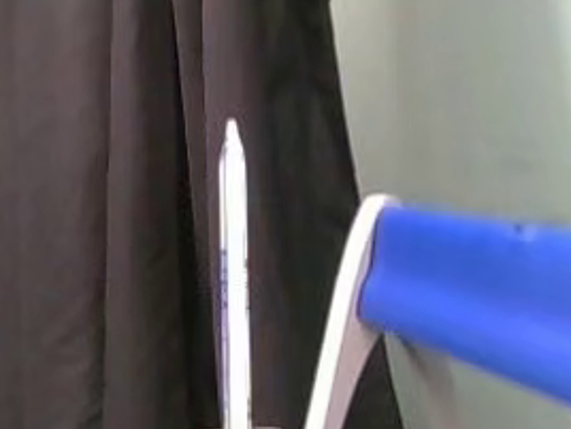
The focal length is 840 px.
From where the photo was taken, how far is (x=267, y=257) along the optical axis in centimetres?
95.3

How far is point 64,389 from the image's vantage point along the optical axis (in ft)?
3.84

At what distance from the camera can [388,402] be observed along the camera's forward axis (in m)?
1.20

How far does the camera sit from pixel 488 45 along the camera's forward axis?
1048mm

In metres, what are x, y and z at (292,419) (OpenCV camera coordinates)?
(0.006, 0.228, 0.966)

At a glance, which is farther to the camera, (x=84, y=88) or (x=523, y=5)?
(x=84, y=88)

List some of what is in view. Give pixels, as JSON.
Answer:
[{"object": "thermometer", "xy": [231, 329]}]

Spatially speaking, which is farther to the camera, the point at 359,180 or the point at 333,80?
the point at 359,180

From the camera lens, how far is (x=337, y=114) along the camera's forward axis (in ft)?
3.51

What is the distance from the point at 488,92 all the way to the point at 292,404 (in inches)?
17.53

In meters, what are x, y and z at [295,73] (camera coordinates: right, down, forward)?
(0.010, -0.173, 1.028)

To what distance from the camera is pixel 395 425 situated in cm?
120.1

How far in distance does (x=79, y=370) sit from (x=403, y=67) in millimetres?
633

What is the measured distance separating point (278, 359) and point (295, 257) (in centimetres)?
12.9

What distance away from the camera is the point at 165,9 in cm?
104.9

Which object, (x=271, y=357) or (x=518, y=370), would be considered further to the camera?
(x=271, y=357)

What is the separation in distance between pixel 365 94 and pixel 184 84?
1.408 feet

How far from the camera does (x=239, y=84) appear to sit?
3.060ft
